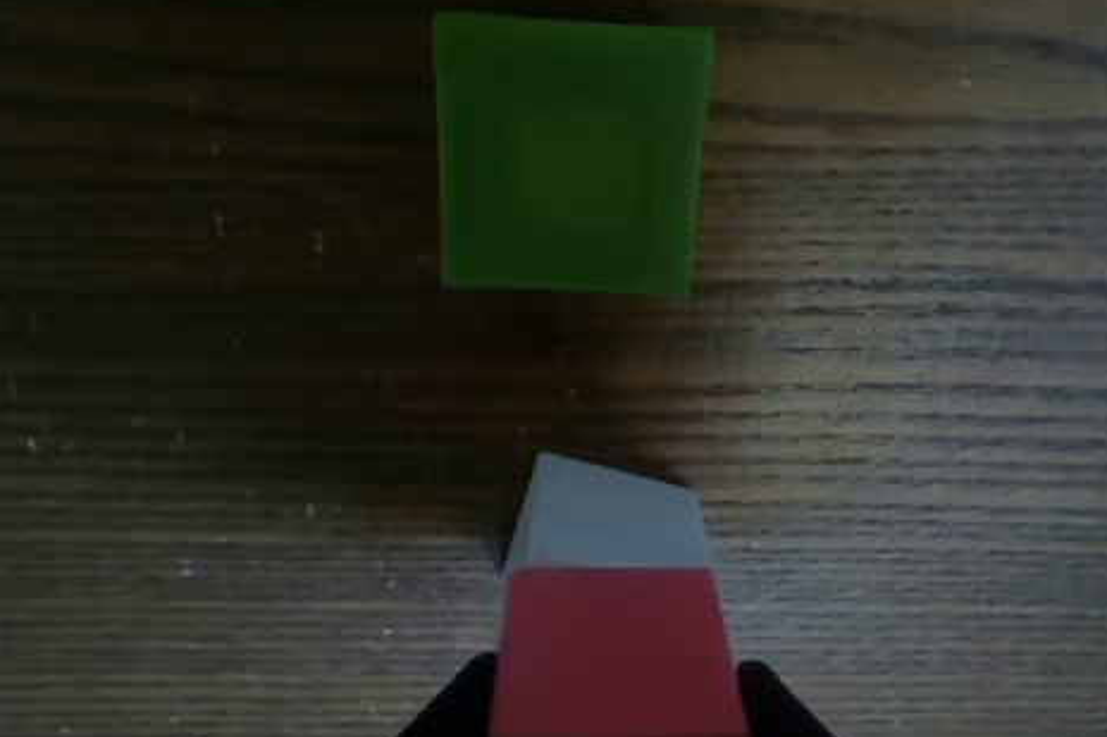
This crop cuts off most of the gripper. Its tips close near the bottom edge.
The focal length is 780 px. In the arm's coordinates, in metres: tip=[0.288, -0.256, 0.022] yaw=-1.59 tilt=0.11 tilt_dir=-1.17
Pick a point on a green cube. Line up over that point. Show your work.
Green cube: pixel (576, 151)
Spot straight below the gripper: (612, 705)
Gap right in the picture ≈ -0.003 m
Gap up in the picture ≈ 0.066 m
Picture right, in the arm's axes = (cos(yaw), sin(yaw)) = (cos(-1.59), sin(-1.59)) = (-0.019, -1.000)
Picture up, in the arm's axes = (-sin(yaw), cos(yaw)) = (1.000, -0.019)
Move = gap right * picture right + gap up * picture up = -0.003 * (-0.019, -1.000) + 0.066 * (1.000, -0.019) = (0.066, 0.002) m
Goal = tip + move = (0.288, -0.256) + (0.066, 0.002) = (0.354, -0.254) m
Distance to move = sqrt(0.066^2 + 0.002^2) = 0.066 m
Lined up before the move (within 0.02 m)? 0.066 >= 0.02, so no
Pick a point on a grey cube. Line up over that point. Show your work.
Grey cube: pixel (609, 518)
Spot straight below the gripper: (612, 705)
Gap right in the picture ≈ 0.001 m
Gap up in the picture ≈ 0.015 m
Picture right, in the arm's axes = (cos(yaw), sin(yaw)) = (cos(-1.59), sin(-1.59)) = (-0.019, -1.000)
Picture up, in the arm's axes = (-sin(yaw), cos(yaw)) = (1.000, -0.019)
Move = gap right * picture right + gap up * picture up = 0.001 * (-0.019, -1.000) + 0.015 * (1.000, -0.019) = (0.015, -0.001) m
Goal = tip + move = (0.288, -0.256) + (0.015, -0.001) = (0.303, -0.257) m
Distance to move = sqrt(0.015^2 + (-0.001)^2) = 0.015 m
Lined up before the move (within 0.02 m)? 0.015 < 0.02, so yes
